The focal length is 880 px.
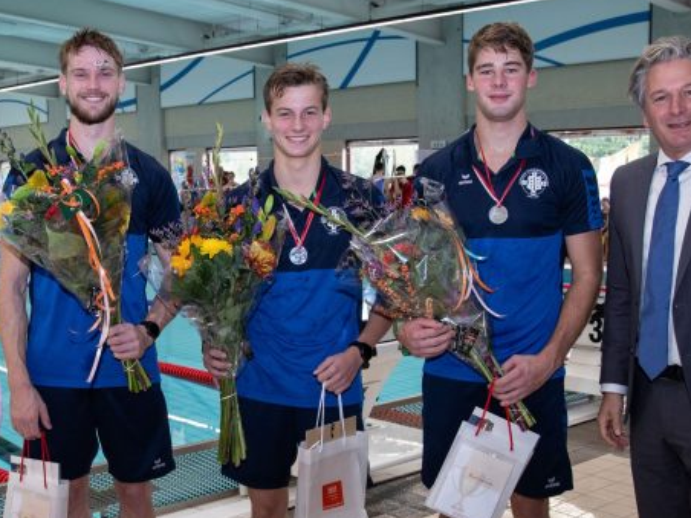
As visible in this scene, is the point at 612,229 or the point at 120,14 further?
the point at 120,14

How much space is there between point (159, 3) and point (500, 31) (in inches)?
600

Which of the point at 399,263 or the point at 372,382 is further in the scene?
the point at 372,382

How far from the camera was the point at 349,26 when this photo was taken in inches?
587

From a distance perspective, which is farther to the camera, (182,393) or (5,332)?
(182,393)

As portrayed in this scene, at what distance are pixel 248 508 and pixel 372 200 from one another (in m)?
1.89

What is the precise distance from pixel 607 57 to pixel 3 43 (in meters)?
12.6

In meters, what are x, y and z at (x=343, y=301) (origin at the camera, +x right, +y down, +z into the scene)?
(-0.01, 0.13, 2.61)

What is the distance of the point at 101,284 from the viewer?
2.37m

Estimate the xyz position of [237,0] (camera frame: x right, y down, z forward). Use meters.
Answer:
(-1.97, -4.71, 15.88)

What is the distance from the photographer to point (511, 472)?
241cm

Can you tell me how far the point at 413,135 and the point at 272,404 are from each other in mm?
16655

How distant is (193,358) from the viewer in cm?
824

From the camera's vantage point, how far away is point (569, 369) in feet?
18.2

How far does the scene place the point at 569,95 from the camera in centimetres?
1662

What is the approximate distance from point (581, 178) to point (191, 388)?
205 inches

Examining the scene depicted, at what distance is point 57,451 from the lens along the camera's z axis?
2.52m

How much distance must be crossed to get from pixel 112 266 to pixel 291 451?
0.78m

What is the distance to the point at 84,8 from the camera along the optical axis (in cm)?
1567

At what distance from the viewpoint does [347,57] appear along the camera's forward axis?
19.9 meters

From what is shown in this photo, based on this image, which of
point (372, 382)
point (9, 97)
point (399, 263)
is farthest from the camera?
point (9, 97)

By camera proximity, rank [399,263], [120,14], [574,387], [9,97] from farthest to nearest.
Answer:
[9,97], [120,14], [574,387], [399,263]

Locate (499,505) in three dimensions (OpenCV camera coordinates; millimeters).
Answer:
(405, 655, 2385)
